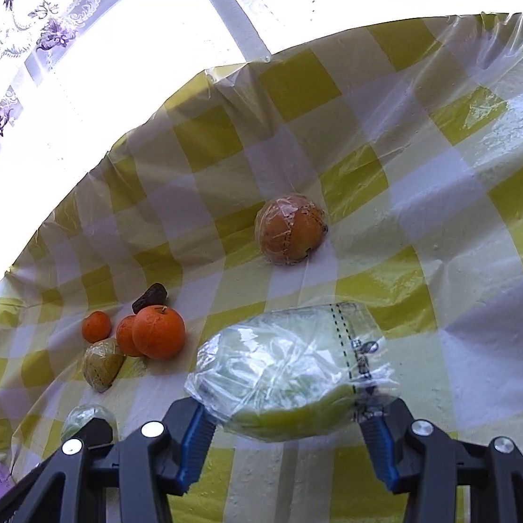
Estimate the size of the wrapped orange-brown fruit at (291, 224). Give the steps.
True span ~ 5.6 cm
Edge pixels: (267, 256), (310, 201)
Span in the image = sqrt((310 - 267)**2 + (256 - 201)**2) = 70 px
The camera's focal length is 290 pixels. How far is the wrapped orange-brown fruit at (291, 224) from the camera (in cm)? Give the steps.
Depth = focal length * true span / span in the image = 290 * 5.6 / 70 = 23.2 cm
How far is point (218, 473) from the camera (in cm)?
13.6
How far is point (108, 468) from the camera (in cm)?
6.1
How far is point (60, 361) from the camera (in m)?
0.30
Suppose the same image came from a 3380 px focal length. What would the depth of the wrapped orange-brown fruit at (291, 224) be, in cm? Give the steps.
Depth = focal length * true span / span in the image = 3380 * 5.6 / 70 = 270.4 cm
